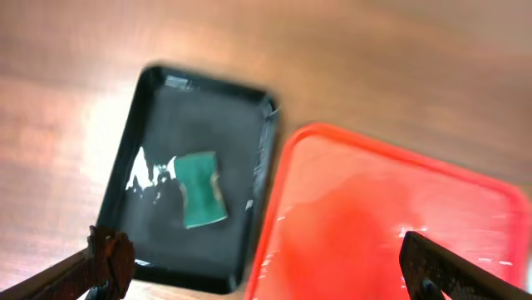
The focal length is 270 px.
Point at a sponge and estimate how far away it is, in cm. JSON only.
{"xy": [202, 187], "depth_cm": 35.6}
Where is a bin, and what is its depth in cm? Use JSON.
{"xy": [224, 125], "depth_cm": 38.8}
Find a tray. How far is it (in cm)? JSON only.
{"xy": [391, 225], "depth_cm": 40.5}
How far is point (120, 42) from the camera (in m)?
0.39
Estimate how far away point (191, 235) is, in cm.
36.3
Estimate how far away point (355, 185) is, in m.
0.41
